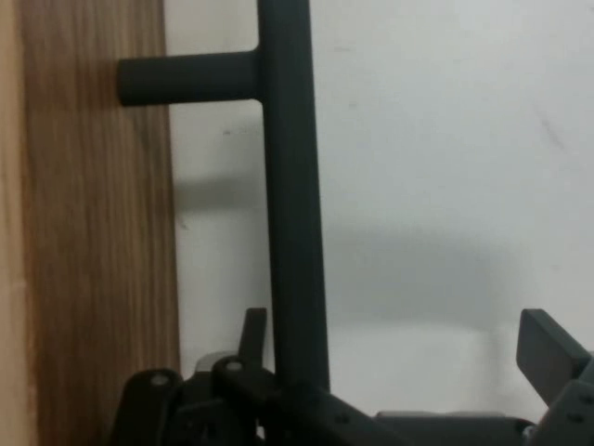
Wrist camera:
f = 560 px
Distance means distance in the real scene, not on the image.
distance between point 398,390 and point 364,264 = 5.1 cm
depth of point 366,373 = 22.3 cm
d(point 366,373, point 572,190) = 10.8 cm
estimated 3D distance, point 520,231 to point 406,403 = 8.1 cm
